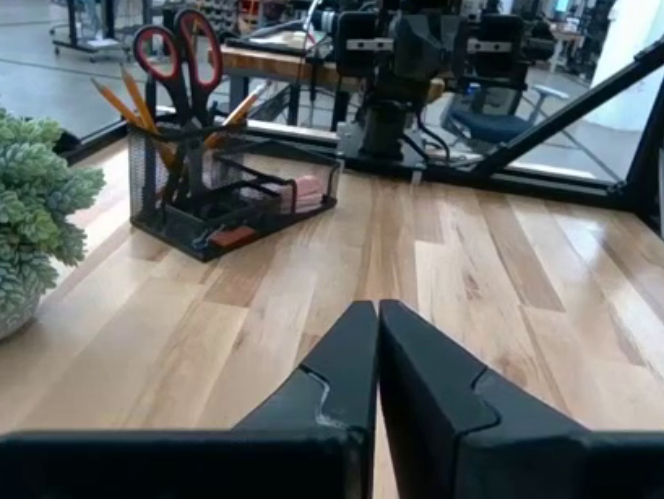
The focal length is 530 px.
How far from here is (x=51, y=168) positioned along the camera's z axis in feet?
1.049

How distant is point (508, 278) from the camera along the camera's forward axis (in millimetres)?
505

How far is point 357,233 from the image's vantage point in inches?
21.85

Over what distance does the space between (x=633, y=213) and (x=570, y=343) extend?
0.403 m

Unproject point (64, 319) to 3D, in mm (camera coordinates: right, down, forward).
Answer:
(-186, 48, 367)

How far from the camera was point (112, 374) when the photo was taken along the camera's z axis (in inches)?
12.78

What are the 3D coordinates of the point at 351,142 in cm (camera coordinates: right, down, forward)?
(2.8, -15.7, 76.7)

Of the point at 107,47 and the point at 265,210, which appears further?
the point at 107,47

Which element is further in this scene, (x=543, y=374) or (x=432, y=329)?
(x=543, y=374)

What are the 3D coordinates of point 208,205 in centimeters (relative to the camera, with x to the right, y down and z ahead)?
(-12.1, -4.3, 51.7)

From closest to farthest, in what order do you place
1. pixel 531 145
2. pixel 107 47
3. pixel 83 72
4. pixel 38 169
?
pixel 38 169
pixel 531 145
pixel 83 72
pixel 107 47

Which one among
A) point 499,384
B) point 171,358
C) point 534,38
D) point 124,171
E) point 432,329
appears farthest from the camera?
point 124,171

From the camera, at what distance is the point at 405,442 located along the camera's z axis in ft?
0.270

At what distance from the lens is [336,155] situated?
71.9 centimetres

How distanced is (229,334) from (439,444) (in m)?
0.323

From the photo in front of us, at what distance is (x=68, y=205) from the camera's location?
1.095 feet

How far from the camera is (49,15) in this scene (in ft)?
16.537

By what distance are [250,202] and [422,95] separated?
0.290 m

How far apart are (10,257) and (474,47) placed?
0.448 metres

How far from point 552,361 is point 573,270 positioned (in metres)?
0.179

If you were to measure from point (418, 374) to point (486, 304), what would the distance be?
0.402 metres

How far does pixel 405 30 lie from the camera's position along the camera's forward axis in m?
0.533

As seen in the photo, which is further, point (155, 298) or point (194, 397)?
point (155, 298)
